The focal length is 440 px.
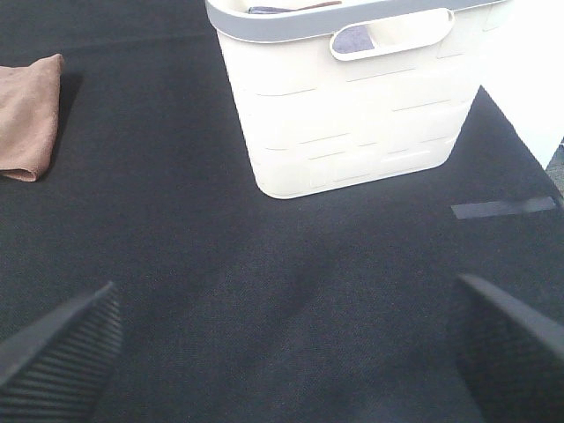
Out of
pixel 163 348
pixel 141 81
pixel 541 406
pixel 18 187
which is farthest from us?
pixel 141 81

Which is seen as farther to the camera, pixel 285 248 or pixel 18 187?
pixel 18 187

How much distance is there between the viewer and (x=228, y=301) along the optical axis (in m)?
0.392

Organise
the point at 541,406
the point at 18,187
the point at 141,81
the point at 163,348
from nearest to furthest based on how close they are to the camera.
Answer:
the point at 541,406, the point at 163,348, the point at 18,187, the point at 141,81

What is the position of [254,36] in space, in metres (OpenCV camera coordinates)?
(-0.019, -0.108, 0.300)

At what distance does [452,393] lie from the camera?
33.4 centimetres

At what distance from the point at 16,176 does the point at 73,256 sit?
0.475 ft

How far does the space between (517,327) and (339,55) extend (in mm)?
270

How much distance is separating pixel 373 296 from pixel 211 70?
1.289ft

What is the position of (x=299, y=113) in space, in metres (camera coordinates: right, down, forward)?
(0.014, -0.068, 0.363)

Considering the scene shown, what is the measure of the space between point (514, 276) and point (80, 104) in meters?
0.543

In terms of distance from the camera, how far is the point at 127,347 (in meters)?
0.370

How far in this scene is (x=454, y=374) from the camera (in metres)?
0.341

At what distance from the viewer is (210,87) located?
23.40 inches

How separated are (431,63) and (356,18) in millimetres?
85

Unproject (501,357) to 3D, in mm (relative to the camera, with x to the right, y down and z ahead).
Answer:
(43, 32, 87)

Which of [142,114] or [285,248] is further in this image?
[142,114]

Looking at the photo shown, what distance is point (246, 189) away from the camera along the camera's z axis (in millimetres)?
474

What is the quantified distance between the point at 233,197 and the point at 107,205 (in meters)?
0.134

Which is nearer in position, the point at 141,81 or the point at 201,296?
the point at 201,296

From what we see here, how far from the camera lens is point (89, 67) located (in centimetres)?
63.8

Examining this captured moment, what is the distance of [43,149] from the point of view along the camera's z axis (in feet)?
1.706

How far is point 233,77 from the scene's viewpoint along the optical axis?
1.141 ft
